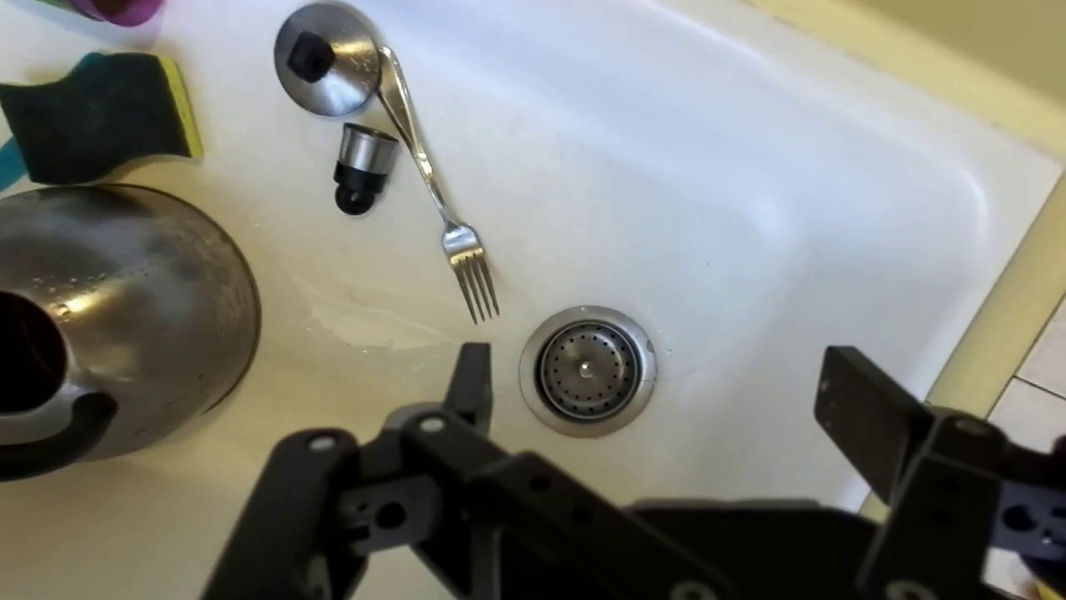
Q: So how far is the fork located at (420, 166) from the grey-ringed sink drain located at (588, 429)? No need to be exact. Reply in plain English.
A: Approximately 10 inches.
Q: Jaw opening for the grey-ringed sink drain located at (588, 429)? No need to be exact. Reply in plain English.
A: 4 inches
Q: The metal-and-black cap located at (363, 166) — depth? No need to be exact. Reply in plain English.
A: The metal-and-black cap located at (363, 166) sits about 17 inches away.
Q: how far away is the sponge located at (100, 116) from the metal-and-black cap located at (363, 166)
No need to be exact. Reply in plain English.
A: My estimate is 7 inches.
